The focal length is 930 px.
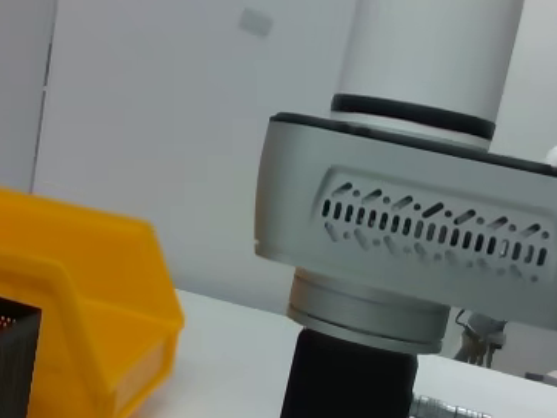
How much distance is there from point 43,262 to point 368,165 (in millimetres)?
207

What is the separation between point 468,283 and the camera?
0.325m

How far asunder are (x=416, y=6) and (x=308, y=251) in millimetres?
97

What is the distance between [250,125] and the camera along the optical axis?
2.911 ft

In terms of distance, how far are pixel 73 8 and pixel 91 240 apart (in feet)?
1.248

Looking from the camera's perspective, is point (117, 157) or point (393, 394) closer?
point (393, 394)

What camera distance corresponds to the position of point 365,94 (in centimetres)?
35.5

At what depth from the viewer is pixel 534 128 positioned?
2479mm

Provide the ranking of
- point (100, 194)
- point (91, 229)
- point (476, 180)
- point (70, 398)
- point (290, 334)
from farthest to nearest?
point (100, 194), point (290, 334), point (91, 229), point (70, 398), point (476, 180)

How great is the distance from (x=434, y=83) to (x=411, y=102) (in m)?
0.010

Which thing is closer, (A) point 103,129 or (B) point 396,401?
(B) point 396,401

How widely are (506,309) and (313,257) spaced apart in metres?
0.067

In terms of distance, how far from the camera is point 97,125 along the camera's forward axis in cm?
91.6

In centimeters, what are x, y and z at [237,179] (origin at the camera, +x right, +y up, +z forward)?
(-3.9, 2.9, 89.7)

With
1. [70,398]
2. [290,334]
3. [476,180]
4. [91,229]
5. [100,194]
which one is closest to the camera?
[476,180]

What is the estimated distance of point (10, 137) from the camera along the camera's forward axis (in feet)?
2.866

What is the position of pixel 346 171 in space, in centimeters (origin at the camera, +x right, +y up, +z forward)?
(2.3, 1.3, 32.7)

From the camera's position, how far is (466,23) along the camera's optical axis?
34.8 centimetres

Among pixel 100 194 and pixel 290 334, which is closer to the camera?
pixel 290 334

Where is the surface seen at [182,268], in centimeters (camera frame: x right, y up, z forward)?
(-9.5, -5.9, 92.1)

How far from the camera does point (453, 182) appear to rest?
0.321 meters

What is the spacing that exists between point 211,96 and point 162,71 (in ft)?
0.177

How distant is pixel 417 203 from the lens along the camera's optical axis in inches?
12.75
